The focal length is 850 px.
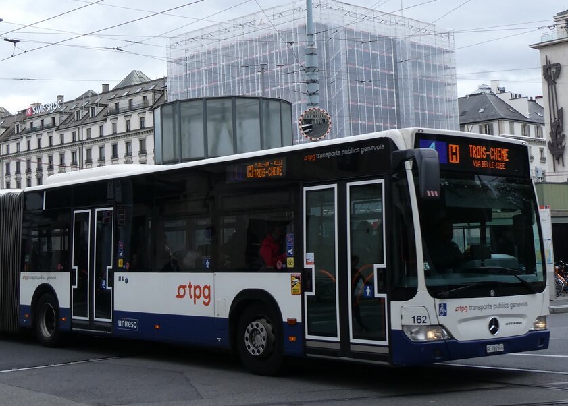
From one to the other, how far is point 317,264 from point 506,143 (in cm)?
278

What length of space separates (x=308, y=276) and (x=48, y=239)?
23.8 feet

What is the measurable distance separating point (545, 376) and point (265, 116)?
66.2ft

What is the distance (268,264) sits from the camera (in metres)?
11.1

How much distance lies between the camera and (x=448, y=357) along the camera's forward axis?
942cm

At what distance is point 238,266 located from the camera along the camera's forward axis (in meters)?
11.6

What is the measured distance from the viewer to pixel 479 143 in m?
10.3

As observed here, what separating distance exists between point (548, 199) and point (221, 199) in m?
37.5

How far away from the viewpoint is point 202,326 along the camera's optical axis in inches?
478

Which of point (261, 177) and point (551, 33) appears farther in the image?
point (551, 33)

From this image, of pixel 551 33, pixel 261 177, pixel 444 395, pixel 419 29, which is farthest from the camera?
pixel 551 33

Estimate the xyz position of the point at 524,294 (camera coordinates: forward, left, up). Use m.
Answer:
(10.17, -2.82, -1.07)

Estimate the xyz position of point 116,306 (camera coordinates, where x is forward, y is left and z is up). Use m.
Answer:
(14.03, 2.77, -1.72)

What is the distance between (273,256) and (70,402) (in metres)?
3.08

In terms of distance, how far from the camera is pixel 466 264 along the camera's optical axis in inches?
381

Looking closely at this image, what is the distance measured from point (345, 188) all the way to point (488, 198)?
1694 mm

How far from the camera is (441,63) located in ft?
175

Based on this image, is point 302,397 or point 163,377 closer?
point 302,397

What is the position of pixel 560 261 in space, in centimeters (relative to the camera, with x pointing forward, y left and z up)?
(3758, -1198, -252)

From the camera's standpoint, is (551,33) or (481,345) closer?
(481,345)

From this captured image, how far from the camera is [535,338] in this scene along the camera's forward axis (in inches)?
405

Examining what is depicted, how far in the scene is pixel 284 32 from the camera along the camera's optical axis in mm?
48081

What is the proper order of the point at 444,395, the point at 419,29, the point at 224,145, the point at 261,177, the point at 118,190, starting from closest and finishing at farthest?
the point at 444,395, the point at 261,177, the point at 118,190, the point at 224,145, the point at 419,29
